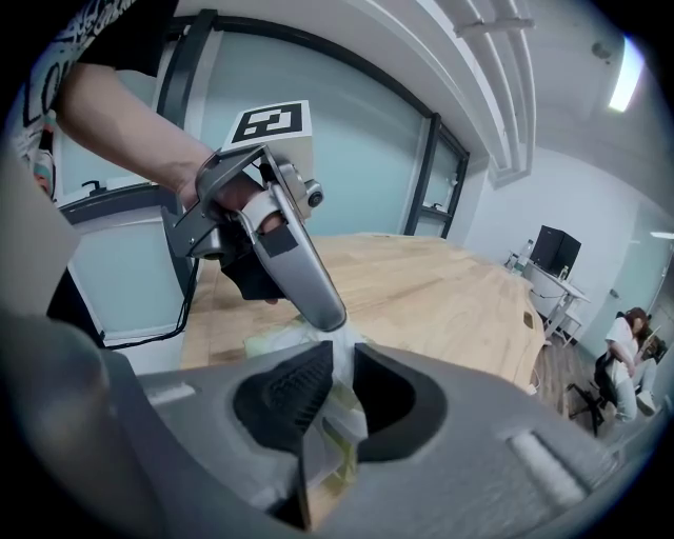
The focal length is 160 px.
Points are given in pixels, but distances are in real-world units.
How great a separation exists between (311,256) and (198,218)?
101 millimetres

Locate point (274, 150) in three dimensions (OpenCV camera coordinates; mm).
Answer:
(-46, -80, 93)

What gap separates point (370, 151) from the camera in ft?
3.109

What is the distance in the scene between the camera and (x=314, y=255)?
9.6 centimetres

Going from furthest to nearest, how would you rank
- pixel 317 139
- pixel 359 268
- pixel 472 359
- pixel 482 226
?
pixel 482 226, pixel 317 139, pixel 359 268, pixel 472 359

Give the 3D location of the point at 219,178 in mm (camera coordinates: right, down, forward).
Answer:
(-76, -54, 78)

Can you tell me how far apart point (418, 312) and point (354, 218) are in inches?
37.92

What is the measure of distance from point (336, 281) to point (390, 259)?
247mm

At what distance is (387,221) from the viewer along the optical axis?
1.342 meters

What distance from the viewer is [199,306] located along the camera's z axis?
201mm

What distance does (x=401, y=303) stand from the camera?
0.977 ft

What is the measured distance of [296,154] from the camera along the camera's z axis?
0.340ft

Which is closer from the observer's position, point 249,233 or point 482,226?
point 249,233

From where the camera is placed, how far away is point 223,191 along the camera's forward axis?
9.6 cm

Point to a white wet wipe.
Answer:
(345, 405)

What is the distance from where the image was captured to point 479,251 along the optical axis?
5.325ft

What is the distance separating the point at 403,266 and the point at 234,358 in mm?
462

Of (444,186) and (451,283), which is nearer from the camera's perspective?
(451,283)
